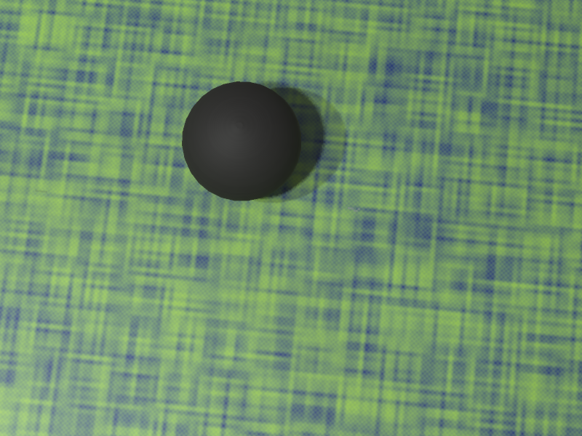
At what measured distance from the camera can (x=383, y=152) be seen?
40.4cm

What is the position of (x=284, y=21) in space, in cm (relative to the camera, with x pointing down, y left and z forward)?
(-6.7, 0.2, 41.3)

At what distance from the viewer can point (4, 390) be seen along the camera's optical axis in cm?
38.9

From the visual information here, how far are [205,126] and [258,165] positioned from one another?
20 millimetres

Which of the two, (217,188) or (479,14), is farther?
(479,14)

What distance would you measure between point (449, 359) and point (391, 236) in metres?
0.044

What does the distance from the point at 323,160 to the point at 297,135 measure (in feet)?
0.091

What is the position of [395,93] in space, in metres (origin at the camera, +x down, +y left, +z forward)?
(-0.042, -0.035, 0.408)

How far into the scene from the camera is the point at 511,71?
16.11 inches

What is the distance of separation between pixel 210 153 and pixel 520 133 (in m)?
0.108

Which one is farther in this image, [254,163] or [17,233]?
[17,233]

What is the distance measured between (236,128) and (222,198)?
0.090 feet

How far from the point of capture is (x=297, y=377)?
0.389 meters

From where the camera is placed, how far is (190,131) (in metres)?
0.374

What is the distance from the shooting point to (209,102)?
1.223 ft

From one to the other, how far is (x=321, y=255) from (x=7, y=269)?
10.3cm

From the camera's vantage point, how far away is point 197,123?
0.372 metres

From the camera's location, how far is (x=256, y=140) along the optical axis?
36.7 cm

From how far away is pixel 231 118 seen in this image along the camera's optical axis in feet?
1.205

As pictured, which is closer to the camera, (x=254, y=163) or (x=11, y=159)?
(x=254, y=163)

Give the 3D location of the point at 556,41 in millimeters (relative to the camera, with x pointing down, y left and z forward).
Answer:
(-60, -90, 411)
